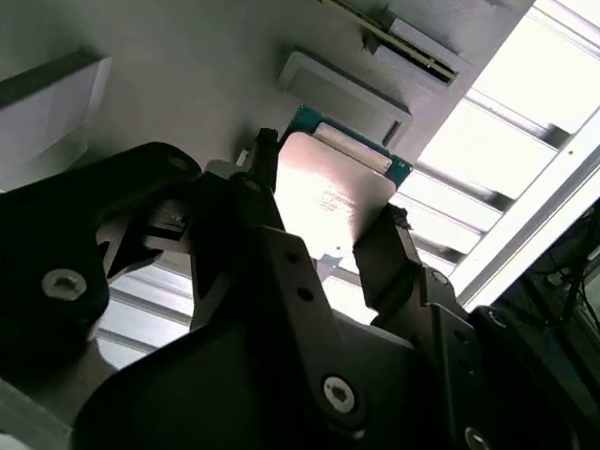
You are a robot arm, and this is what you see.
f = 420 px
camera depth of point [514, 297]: 1.168 m.
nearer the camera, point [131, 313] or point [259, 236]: Point [259, 236].
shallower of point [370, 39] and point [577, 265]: Point [370, 39].
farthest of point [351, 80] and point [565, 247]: Point [565, 247].
